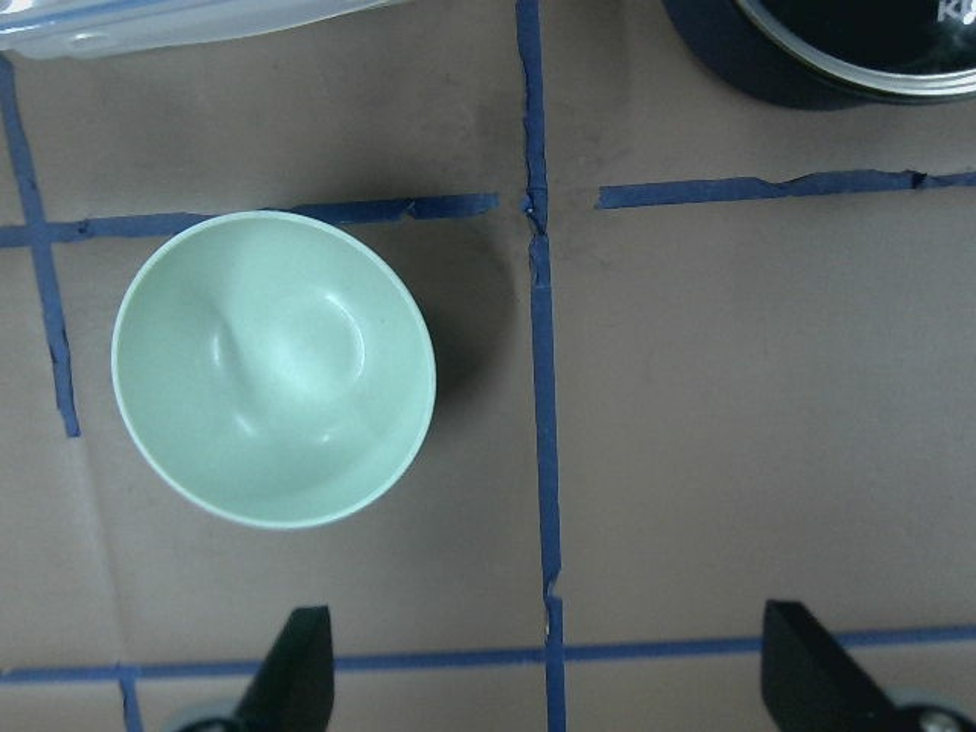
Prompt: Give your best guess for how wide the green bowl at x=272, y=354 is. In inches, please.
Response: Around 5.3 in across.

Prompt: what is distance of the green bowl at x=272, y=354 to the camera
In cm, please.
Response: 33.9 cm or so.

